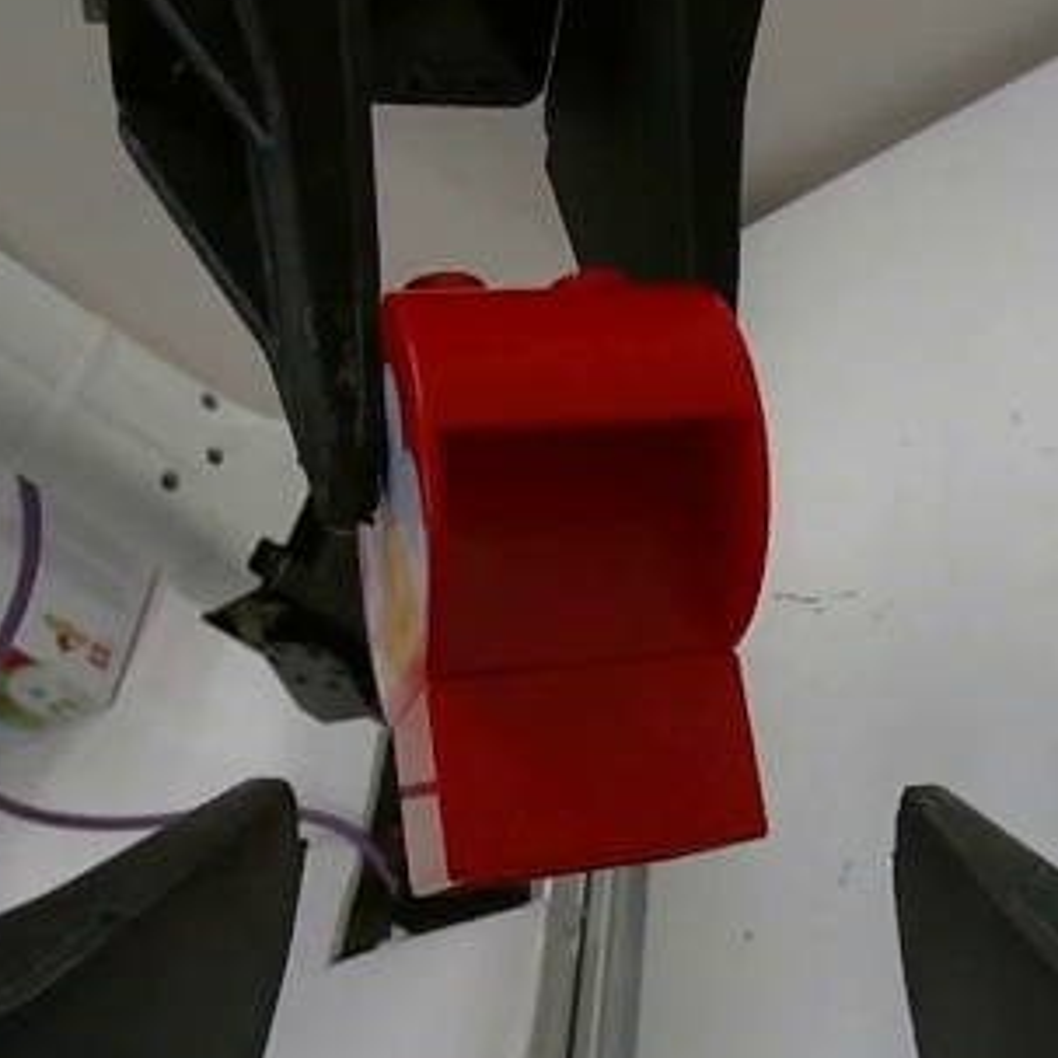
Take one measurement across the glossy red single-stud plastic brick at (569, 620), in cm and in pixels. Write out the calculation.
True size ≈ 5.5 cm
Opposite edges: (561, 285), (575, 871)
Apparent size = √((575 - 561)² + (871 - 285)²) = 586 px
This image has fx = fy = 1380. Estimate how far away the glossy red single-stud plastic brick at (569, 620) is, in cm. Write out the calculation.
Depth = focal length × true size / apparent size = 1380 × 5.5 / 586 = 13.0 cm
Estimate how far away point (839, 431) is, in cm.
58.7
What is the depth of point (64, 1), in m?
0.654
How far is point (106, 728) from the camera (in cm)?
86.4
